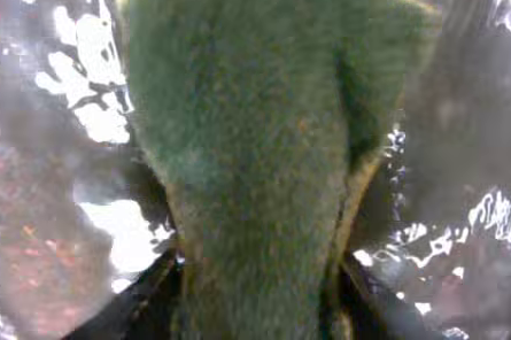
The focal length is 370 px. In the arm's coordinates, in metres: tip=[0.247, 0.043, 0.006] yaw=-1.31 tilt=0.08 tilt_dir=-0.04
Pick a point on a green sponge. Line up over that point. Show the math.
Green sponge: at (258, 109)
Spot straight below the gripper: (254, 268)
Error right in the image ≈ 0.000 m
Error up in the image ≈ 0.043 m
Image right, in the arm's axes = (cos(yaw), sin(yaw)) = (cos(-1.31), sin(-1.31)) = (0.258, -0.966)
Image up, in the arm's axes = (-sin(yaw), cos(yaw)) = (0.966, 0.258)
Move = error right × image right + error up × image up = 0.000 × (0.258, -0.966) + 0.043 × (0.966, 0.258) = (0.042, 0.011) m
New position = tip + move = (0.247, 0.043) + (0.042, 0.011) = (0.289, 0.054) m
Length of the move = √(0.042² + 0.011²) = 0.043 m
Lined up to begin with (within 0.02 m)? 0.043 ≥ 0.02, so no
